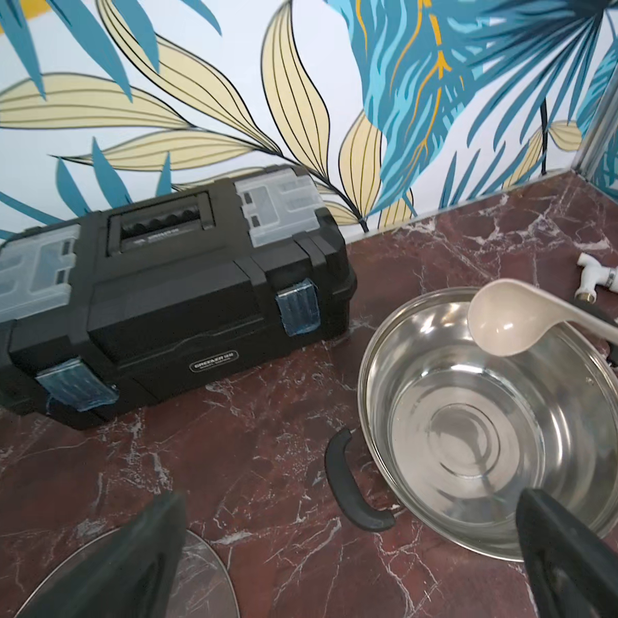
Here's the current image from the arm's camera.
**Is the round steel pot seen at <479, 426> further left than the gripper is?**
No

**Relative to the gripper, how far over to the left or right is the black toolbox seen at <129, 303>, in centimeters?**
I'd say 22.9 centimeters to the left.

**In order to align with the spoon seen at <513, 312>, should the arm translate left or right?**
Confirmed: right.

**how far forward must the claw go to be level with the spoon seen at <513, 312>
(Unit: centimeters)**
25.0 centimeters more.

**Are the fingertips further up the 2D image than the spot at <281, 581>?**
Yes.

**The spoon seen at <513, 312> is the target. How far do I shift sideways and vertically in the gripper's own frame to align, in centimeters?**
To center the spoon seen at <513, 312> on the tool axis, the gripper moves 16.7 centimeters to the right and 7.5 centimeters down.

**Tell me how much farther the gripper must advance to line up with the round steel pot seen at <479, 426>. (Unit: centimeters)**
The round steel pot seen at <479, 426>: 26.7 centimeters.

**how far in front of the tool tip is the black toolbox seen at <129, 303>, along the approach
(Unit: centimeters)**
That'd be 26.0 centimeters.

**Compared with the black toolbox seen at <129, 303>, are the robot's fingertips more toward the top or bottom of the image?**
The robot's fingertips are nearer the bottom of the image than the black toolbox seen at <129, 303>.

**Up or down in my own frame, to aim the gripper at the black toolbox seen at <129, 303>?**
For pointing at the black toolbox seen at <129, 303>, the required vertical shift in the gripper's frame is down.

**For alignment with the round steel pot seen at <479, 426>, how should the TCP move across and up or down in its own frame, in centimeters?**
It's 16.6 centimeters to the right and 23.8 centimeters down in the gripper's frame.

